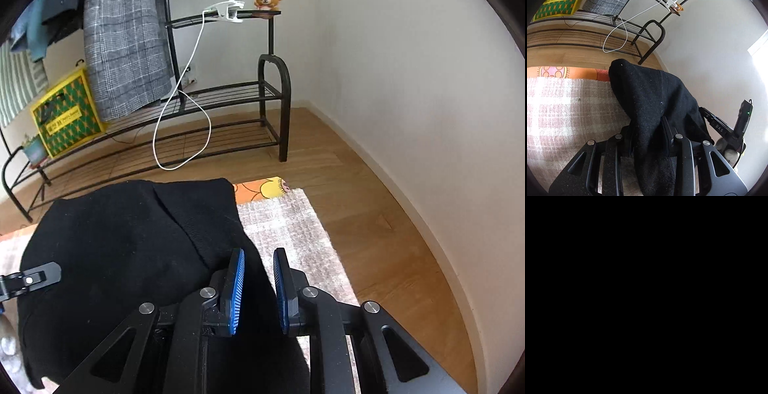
greater camera distance (the pale checked rug @ (572, 108), the spot at pixel (679, 130)) ... spot at pixel (679, 130)
real distance the pale checked rug @ (572, 108) to the spot at pixel (695, 75) (cm) ... 89
distance from camera to the spot at pixel (707, 64) (cm) ... 67
the spot at pixel (696, 37) observed depth (cm) ... 69
